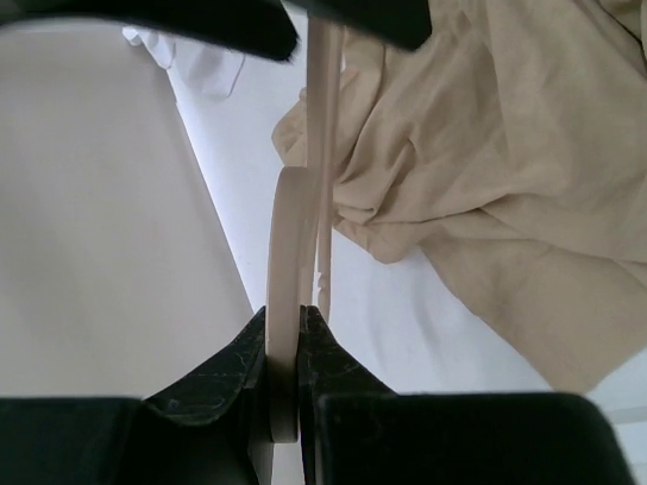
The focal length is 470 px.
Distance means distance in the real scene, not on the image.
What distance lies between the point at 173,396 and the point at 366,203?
13.87 inches

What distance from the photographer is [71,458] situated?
0.030 m

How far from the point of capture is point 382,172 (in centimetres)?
40.2

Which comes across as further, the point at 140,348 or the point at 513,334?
the point at 140,348

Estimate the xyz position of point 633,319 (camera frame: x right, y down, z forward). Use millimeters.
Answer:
(196, 49, 298)

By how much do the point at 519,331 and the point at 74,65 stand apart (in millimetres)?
644

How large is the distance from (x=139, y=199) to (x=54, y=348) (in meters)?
0.229

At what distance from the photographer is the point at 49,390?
55.1cm

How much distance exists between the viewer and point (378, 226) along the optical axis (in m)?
0.424

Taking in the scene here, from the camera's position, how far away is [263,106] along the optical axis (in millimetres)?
525

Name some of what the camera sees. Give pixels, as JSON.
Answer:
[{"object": "hanger", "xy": [288, 227]}]

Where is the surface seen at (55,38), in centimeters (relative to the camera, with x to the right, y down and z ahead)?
(-36.4, -27.7, 62.5)

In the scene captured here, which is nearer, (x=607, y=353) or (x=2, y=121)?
(x=607, y=353)

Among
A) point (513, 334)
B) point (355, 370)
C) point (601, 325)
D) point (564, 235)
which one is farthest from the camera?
point (513, 334)

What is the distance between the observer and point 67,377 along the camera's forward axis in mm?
565

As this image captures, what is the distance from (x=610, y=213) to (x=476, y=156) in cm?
10.0

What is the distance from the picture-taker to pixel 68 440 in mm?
31

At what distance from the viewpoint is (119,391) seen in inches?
23.50
